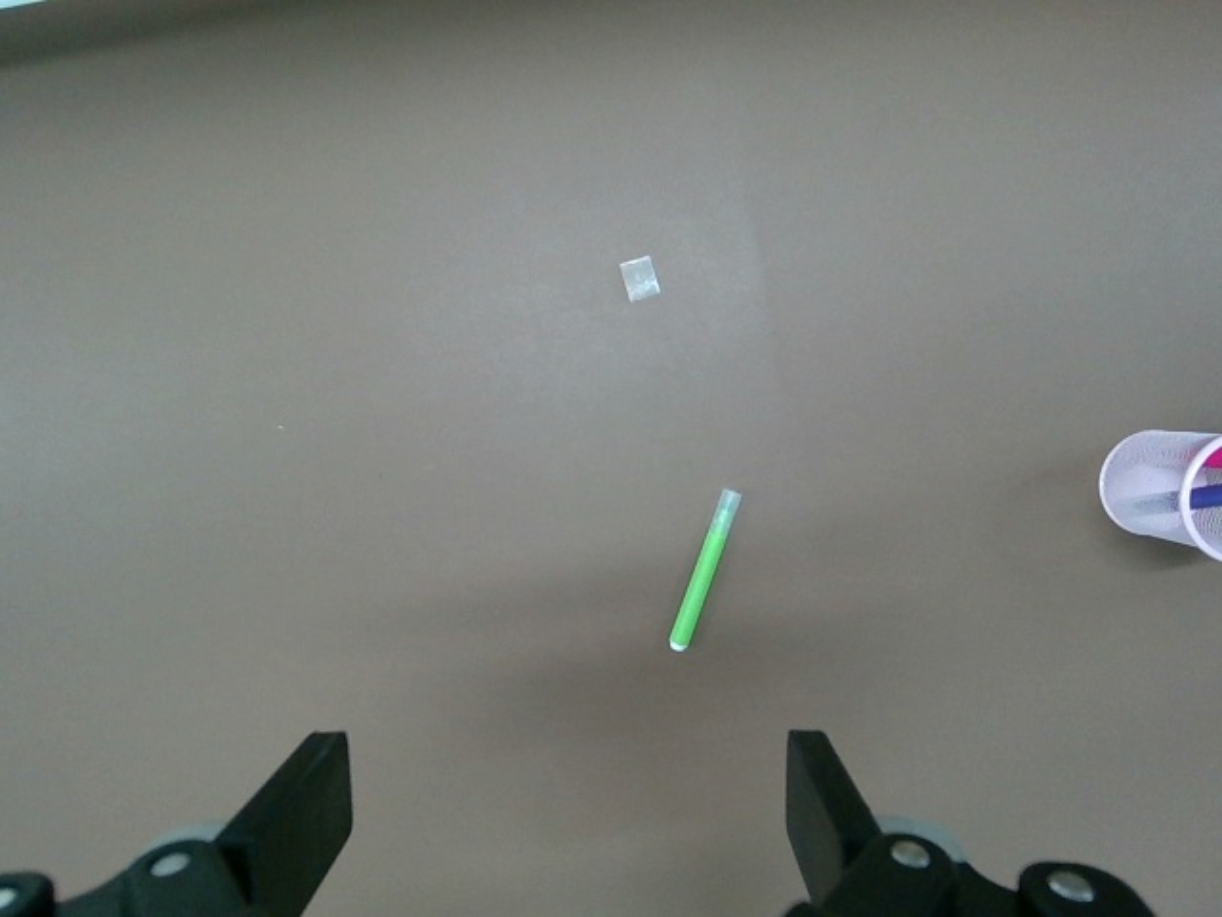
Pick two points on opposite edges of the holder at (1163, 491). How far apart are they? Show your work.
Physical span ≈ 7.7 cm
Opposite edges: (1159, 430), (1159, 539)
Apparent span = 539 - 430 = 109 px
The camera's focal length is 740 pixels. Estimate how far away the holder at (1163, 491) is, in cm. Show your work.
Depth = focal length × physical span / apparent span = 740 × 7.7 / 109 = 52.3 cm
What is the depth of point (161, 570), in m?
0.590
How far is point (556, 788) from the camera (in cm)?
60.4
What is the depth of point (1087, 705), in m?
0.586
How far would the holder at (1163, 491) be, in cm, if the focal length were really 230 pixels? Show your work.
Depth = focal length × physical span / apparent span = 230 × 7.7 / 109 = 16.2 cm
